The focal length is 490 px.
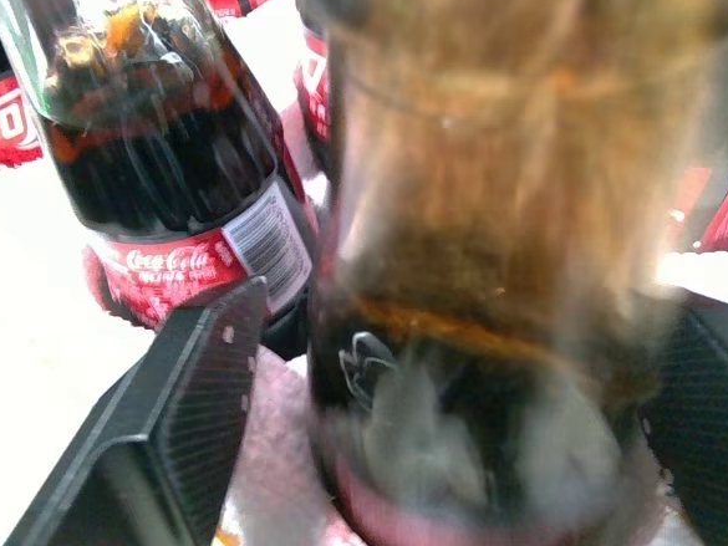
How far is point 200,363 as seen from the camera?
66 mm

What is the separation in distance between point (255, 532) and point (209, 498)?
17mm

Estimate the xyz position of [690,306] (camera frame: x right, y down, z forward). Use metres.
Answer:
(0.047, 0.005, 0.071)

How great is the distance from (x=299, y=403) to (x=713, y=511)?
0.07 meters

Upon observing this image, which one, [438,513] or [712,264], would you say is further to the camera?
[712,264]

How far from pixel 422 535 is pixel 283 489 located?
26 mm

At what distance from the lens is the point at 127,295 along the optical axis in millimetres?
114

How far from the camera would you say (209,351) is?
69mm

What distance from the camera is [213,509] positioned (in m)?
0.07

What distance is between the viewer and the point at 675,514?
0.07 metres

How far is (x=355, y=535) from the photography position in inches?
3.12

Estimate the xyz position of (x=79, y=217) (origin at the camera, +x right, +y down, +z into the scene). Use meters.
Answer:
(-0.062, -0.012, 0.105)

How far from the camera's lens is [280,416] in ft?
0.30

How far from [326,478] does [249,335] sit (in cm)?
2.8

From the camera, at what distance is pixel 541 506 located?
69mm

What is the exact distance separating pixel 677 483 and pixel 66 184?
12.6 centimetres

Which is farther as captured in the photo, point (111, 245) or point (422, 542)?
point (111, 245)

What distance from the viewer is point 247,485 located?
0.278ft

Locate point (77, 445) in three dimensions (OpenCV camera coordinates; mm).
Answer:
(-33, 20, 56)

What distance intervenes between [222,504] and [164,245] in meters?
0.06
